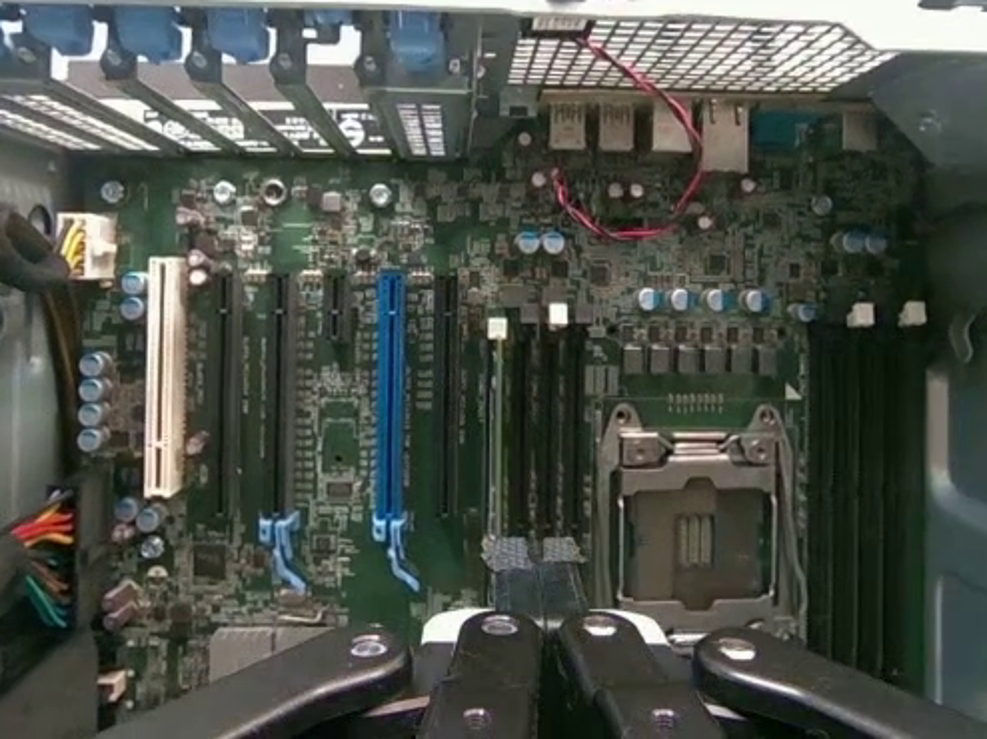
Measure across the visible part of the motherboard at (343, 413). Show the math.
Real size ≈ 27.4 cm
Endpoints: (80, 438), (808, 371)
Size in pixels = sqrt((808 - 80)^2 + (438 - 371)^2) = 731 px
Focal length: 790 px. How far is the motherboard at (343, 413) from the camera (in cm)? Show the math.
Distance = focal length * real size / size in pixels = 790 * 27.4 / 731 = 29.6 cm
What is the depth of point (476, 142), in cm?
30.2
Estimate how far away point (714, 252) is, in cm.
30.5
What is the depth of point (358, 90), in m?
0.201
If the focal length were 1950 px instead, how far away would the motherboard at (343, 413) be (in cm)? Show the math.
Distance = focal length * real size / size in pixels = 1950 * 27.4 / 731 = 73.1 cm
